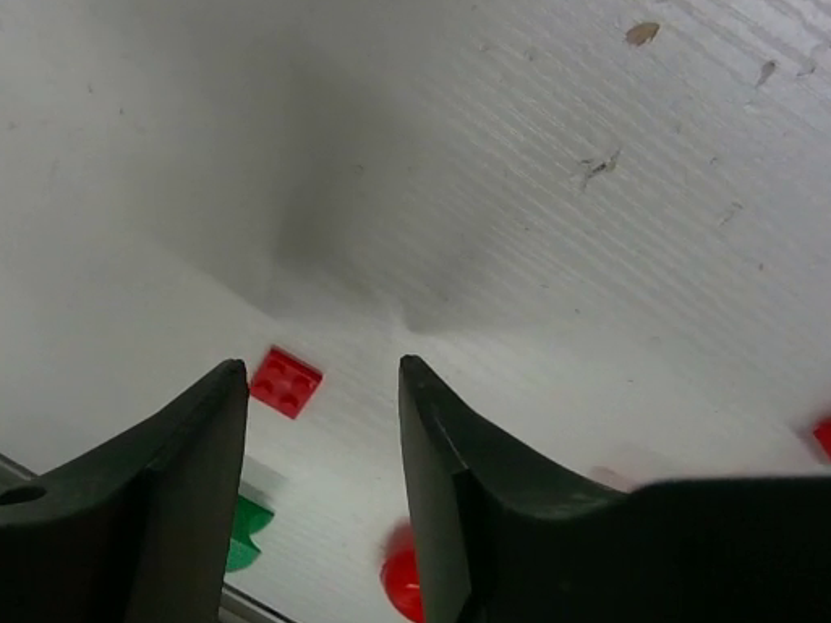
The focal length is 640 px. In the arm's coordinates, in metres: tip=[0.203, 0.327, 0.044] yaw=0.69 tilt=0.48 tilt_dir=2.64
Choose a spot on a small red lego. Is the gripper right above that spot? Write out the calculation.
Small red lego: pixel (285, 381)
Going straight down, the gripper lands at: (338, 334)
Gap right in the image ≈ -0.015 m
Gap up in the image ≈ -0.015 m
Image right, in the arm's axes = (cos(yaw), sin(yaw)) = (cos(0.69), sin(0.69)) = (0.771, 0.637)
Image up, in the arm's axes = (-sin(yaw), cos(yaw)) = (-0.637, 0.771)
Move = gap right × image right + gap up × image up = -0.015 × (0.771, 0.637) + (-0.015) × (-0.637, 0.771) = (-0.002, -0.021) m
New position = tip + move = (0.203, 0.327) + (-0.002, -0.021) = (0.201, 0.306) m
Distance to move = √((-0.002)² + (-0.021)²) = 0.021 m
Lined up (within 0.02 m)? 0.021 ≥ 0.02, so no
